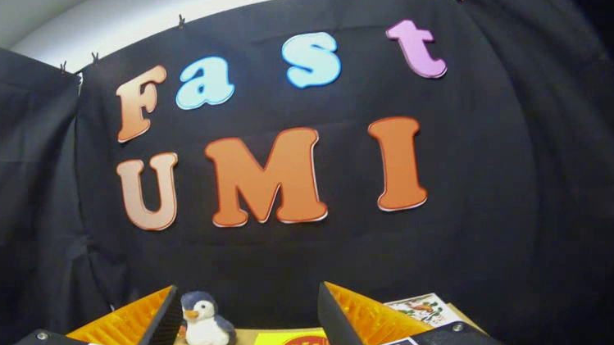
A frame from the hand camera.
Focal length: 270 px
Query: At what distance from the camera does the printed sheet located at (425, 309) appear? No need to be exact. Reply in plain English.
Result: Its depth is about 54 centimetres.
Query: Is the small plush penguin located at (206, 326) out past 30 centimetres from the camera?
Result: Yes.
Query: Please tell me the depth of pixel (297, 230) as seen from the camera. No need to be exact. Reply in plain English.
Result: That's 81 centimetres.
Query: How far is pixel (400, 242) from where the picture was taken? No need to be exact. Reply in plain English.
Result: The depth is 77 centimetres.
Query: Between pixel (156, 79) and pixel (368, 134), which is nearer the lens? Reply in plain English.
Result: That's pixel (368, 134).
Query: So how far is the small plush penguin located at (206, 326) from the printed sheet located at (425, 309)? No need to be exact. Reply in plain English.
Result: It comes to 54 centimetres.
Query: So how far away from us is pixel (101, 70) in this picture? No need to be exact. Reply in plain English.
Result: Depth: 105 centimetres.
